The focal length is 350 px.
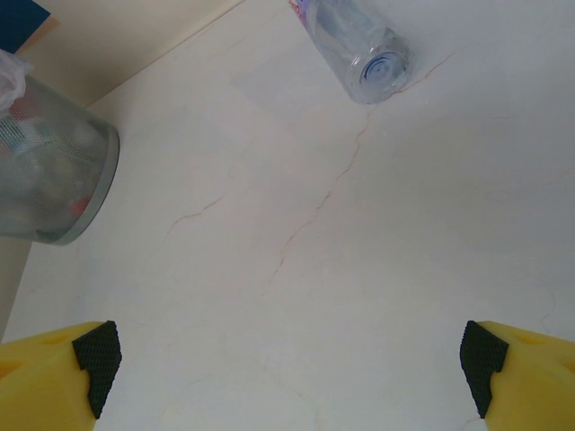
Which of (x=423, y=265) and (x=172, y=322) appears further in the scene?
(x=172, y=322)

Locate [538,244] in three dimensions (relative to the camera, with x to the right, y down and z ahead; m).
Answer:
(0.136, 0.016, 0.188)

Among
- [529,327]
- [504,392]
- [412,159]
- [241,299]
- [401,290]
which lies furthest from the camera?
[241,299]

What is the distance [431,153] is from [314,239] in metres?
0.10

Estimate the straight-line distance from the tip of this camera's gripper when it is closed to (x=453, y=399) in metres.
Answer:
0.14

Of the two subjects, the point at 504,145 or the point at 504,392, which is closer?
the point at 504,392

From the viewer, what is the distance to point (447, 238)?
0.22 metres

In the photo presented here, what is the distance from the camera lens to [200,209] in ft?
1.20

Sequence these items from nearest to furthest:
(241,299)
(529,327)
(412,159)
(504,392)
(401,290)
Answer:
(504,392) < (529,327) < (401,290) < (412,159) < (241,299)

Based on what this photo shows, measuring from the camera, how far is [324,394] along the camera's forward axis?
229 millimetres

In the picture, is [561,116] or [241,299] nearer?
[561,116]

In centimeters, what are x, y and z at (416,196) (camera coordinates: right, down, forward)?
(8.8, -1.3, 23.7)

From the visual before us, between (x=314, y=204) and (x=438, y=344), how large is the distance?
134mm

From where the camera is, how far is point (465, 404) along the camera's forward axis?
184mm

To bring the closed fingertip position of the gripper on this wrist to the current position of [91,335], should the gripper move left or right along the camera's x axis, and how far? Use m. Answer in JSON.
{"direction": "left", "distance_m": 0.048}

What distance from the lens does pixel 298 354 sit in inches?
9.83

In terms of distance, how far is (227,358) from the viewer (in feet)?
0.93

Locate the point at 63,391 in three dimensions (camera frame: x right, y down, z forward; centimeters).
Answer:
(-4.7, 3.7, 7.4)

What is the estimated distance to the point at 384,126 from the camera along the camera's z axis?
0.27 m

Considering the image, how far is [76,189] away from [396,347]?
0.45 metres

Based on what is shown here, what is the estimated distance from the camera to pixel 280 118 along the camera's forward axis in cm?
34.0

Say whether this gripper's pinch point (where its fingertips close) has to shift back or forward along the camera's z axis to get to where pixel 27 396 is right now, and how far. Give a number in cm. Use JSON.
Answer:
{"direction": "back", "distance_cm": 3.0}

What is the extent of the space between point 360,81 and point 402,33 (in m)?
0.07

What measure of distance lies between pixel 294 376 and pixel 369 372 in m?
0.06

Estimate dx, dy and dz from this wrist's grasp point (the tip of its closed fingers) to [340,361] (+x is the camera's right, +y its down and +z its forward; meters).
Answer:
(0.034, 0.062, 0.137)

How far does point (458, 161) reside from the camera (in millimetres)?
228

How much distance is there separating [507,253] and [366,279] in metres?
0.09
